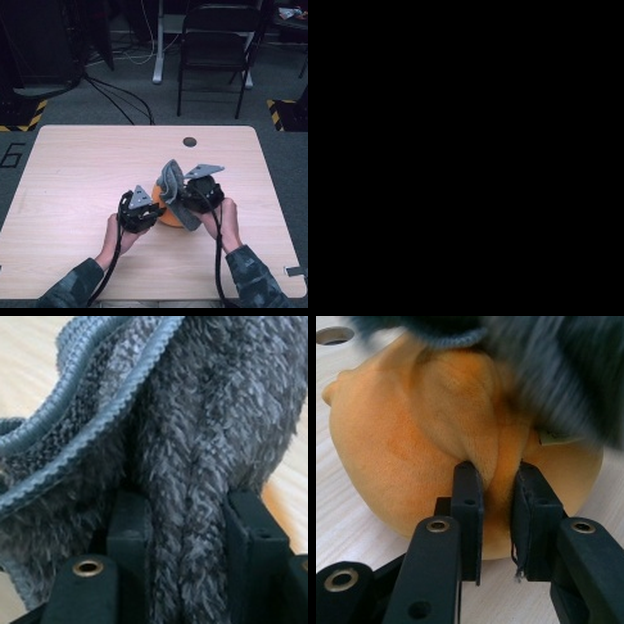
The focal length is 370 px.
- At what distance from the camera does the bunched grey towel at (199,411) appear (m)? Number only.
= 0.095
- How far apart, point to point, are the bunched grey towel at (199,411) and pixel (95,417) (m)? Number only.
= 0.028
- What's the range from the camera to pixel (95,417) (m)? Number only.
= 0.085
